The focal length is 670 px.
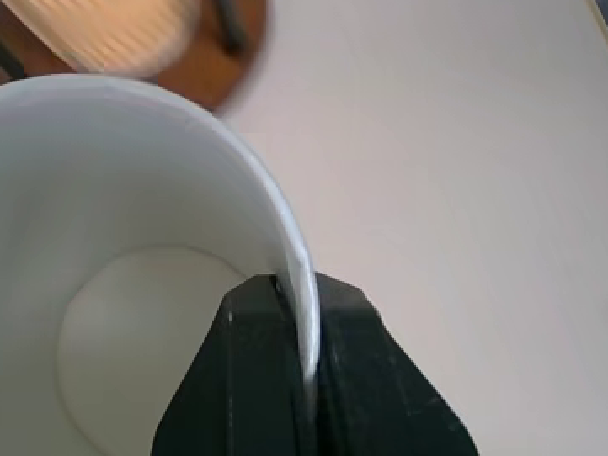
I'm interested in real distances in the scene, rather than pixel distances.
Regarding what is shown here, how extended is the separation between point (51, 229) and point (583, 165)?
17.2 cm

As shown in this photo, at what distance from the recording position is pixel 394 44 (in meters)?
0.237

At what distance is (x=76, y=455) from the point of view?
0.128 m

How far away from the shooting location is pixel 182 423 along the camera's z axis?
63mm

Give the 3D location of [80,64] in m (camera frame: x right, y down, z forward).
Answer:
(-0.076, -0.056, 0.220)

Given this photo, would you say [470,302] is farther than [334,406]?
Yes

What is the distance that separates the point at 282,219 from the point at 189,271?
0.071 meters

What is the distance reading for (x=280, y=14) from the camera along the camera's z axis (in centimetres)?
24.2

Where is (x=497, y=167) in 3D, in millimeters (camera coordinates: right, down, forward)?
(62, -20, 226)

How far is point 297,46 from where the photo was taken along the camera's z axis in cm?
23.9

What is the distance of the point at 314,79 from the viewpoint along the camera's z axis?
235mm

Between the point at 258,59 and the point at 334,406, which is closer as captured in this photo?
the point at 334,406

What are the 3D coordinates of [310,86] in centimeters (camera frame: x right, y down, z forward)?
(0.2, -4.9, 23.5)

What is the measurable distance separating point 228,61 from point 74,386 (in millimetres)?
130

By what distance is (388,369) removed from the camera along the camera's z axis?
0.069 metres

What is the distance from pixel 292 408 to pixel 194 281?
0.081 meters

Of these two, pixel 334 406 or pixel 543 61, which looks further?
pixel 543 61

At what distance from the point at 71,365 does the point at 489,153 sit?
15.1cm

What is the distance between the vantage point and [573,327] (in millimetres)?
213

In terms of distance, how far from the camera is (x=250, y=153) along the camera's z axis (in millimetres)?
78

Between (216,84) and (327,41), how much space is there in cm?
4.4
